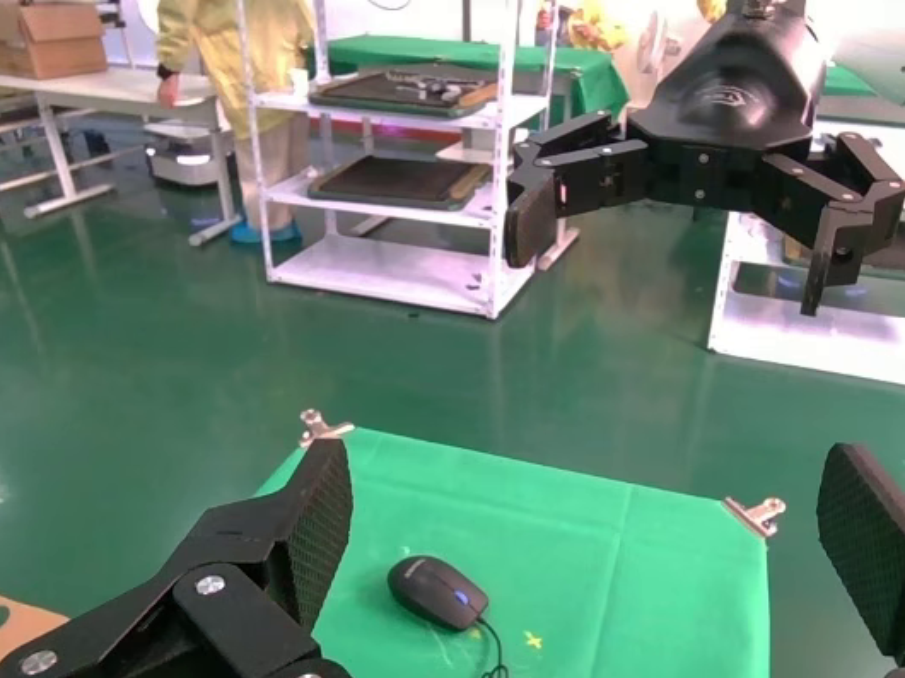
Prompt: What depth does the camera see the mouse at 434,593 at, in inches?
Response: 28.1 in.

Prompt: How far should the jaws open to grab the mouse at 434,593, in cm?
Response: 5.6 cm.

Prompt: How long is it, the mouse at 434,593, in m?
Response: 0.098 m.

